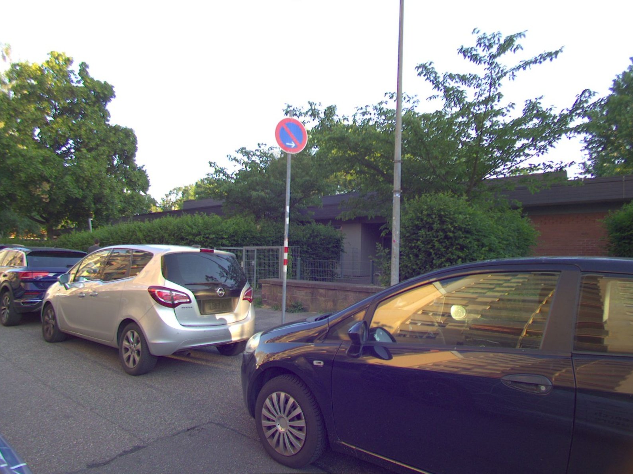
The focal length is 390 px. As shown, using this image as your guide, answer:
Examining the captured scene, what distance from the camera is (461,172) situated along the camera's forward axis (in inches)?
389

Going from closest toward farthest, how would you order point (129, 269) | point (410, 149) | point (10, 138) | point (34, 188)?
point (129, 269) → point (410, 149) → point (34, 188) → point (10, 138)

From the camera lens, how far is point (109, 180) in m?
22.1

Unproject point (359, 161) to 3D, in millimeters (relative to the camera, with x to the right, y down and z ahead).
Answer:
(1216, -2087, 11314)

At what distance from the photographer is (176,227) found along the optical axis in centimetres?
1318

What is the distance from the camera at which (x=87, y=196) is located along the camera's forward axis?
66.2 feet

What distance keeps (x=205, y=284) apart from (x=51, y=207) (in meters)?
20.8

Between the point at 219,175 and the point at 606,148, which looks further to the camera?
the point at 606,148

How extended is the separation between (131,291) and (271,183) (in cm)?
1000

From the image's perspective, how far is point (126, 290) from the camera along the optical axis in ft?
15.7

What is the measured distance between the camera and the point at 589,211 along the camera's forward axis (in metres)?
14.8

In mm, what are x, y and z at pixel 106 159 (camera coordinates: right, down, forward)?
(-11859, -4248, 21777)

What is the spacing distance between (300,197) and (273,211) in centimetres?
220

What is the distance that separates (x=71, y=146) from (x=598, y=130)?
27.9m

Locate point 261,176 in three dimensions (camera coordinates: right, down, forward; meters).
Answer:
(-2.22, -2.36, 15.79)

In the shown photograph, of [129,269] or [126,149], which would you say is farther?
[126,149]

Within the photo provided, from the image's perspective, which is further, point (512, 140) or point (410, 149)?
point (512, 140)

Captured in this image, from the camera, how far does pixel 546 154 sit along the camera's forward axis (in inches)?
409

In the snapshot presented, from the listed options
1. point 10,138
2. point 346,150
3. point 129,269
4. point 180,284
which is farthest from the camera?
point 10,138

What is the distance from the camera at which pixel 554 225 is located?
50.2 feet

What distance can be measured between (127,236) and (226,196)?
13.7 ft

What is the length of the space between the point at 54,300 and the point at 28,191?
20.1m

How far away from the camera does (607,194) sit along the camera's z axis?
13.6 meters
